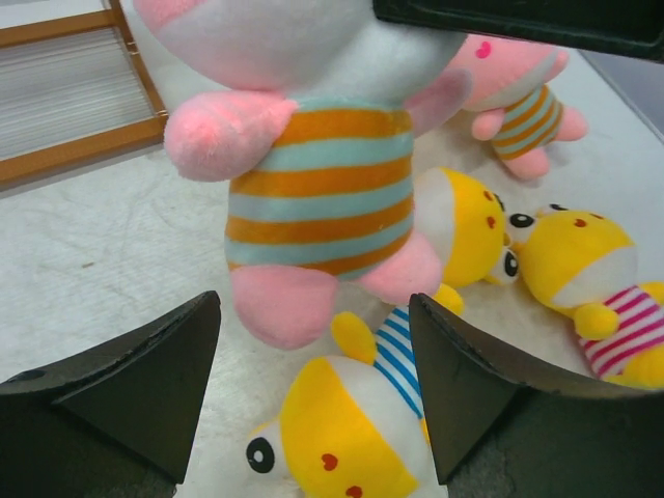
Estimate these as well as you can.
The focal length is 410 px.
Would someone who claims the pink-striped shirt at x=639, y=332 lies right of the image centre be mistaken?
no
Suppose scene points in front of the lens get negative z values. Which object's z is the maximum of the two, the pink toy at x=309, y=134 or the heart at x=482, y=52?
the pink toy
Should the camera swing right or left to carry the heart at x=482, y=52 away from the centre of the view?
left
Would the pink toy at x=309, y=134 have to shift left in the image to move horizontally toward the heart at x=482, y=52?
no
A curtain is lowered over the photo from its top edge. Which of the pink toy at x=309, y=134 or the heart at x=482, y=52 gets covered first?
the heart
